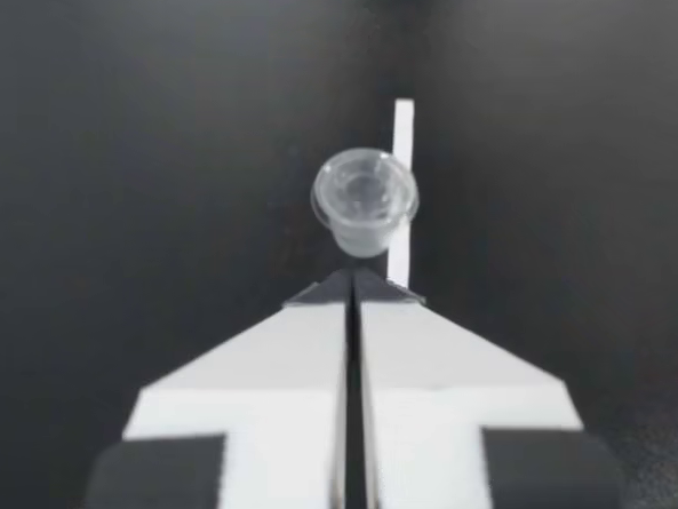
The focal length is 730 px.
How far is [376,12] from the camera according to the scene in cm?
42.9

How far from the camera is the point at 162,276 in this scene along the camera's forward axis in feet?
1.06

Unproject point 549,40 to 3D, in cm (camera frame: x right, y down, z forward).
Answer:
(12.0, -12.2, 41.2)

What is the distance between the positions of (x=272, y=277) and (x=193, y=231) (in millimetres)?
45

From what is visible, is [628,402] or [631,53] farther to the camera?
[631,53]

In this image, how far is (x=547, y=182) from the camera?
35.0 cm

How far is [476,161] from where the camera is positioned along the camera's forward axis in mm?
359

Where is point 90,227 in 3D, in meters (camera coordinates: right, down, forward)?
(-0.114, -0.013, 0.340)

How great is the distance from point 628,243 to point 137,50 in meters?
0.28

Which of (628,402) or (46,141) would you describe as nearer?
(628,402)

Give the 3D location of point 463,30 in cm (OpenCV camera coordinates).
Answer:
(7.2, -12.9, 41.8)

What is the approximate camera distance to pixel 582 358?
0.30m

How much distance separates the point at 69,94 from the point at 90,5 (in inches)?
3.02

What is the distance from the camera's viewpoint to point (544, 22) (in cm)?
42.2

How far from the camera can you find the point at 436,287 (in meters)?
0.32

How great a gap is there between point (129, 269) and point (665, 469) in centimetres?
23.5

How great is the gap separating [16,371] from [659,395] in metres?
0.26

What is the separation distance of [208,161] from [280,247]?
6.5cm

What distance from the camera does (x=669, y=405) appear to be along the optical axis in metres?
0.28

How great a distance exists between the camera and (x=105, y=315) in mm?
313

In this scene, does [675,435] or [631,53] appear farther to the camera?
[631,53]
